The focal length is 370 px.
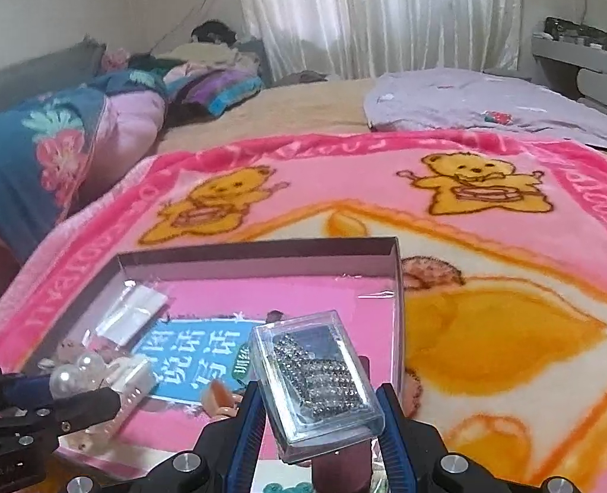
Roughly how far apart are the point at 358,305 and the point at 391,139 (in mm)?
401

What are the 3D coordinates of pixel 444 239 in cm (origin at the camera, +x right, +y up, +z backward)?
(14.0, 0.9, -34.7)

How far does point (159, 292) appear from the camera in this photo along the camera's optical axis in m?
0.331

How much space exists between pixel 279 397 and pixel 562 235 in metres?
0.361

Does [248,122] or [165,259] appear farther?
[248,122]

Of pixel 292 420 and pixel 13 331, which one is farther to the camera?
pixel 13 331

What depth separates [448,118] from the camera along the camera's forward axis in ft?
2.236

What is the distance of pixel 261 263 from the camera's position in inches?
13.28

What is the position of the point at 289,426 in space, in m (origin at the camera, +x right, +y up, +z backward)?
(-0.004, -0.050, -0.092)

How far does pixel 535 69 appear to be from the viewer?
2155 millimetres

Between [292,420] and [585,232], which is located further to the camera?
[585,232]

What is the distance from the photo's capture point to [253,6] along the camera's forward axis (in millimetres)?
2232

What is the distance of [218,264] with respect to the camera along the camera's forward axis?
0.349 m

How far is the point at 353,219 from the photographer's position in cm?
40.9

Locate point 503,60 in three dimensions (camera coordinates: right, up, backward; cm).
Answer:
(143.9, 145.4, -216.7)

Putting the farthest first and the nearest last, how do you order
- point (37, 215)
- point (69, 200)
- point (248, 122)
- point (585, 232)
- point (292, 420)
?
1. point (248, 122)
2. point (69, 200)
3. point (37, 215)
4. point (585, 232)
5. point (292, 420)

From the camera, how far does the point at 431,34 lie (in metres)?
2.165

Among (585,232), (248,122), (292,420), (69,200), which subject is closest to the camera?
(292,420)

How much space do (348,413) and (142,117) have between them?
102.6 cm

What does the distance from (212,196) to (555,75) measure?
8.915ft

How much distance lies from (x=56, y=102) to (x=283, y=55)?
7.111ft

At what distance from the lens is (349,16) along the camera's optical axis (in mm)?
2180

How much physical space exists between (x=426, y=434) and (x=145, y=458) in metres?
0.199
